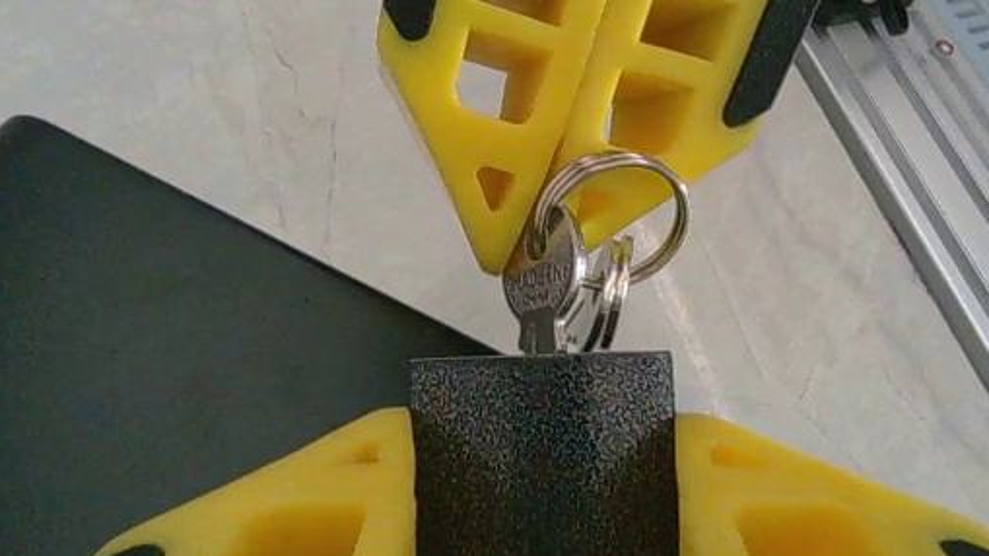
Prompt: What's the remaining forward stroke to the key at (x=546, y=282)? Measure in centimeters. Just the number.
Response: 1.7

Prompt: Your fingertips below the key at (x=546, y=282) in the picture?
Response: yes

